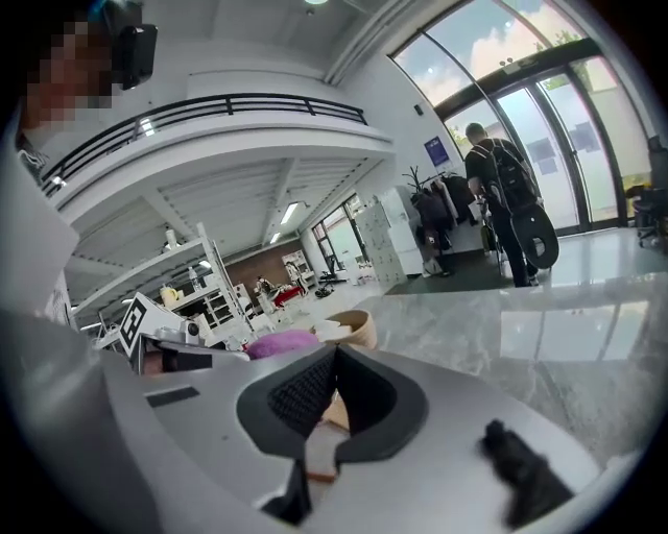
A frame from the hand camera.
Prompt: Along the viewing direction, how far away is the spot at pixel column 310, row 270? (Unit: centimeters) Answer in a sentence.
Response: The distance between the lens and the spot at pixel column 310, row 270 is 562.8 cm.

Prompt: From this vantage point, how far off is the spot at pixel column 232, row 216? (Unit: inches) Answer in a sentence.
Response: The range from the camera to the spot at pixel column 232, row 216 is 119.5 in.

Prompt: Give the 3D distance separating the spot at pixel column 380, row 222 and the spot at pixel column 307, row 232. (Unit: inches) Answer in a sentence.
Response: The distance separating the spot at pixel column 380, row 222 and the spot at pixel column 307, row 232 is roughly 116.8 in.

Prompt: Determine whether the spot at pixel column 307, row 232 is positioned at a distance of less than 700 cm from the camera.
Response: yep

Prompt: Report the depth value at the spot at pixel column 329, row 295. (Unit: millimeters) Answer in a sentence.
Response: The spot at pixel column 329, row 295 has a depth from the camera of 4757 mm.

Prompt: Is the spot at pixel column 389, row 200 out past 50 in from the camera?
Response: yep

